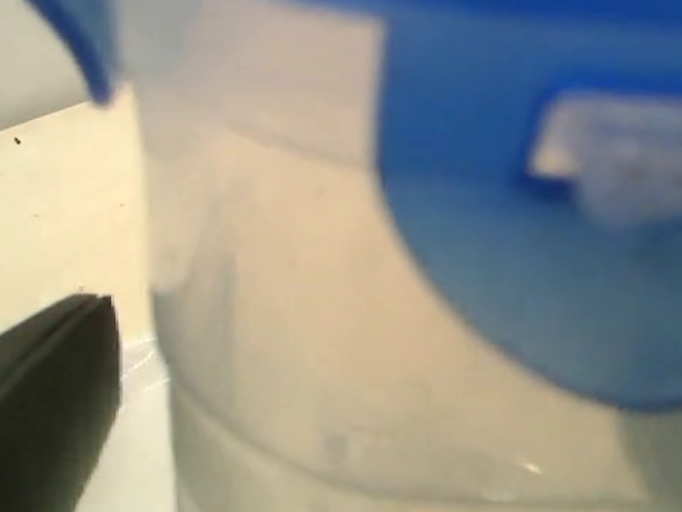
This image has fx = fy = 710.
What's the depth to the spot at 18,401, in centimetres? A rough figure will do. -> 9 centimetres
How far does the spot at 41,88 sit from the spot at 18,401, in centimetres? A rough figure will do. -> 43 centimetres
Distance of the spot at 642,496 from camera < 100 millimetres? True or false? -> false
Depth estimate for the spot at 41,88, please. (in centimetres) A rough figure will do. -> 47 centimetres
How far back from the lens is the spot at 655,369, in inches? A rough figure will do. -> 4 inches
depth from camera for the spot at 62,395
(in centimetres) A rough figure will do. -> 10 centimetres
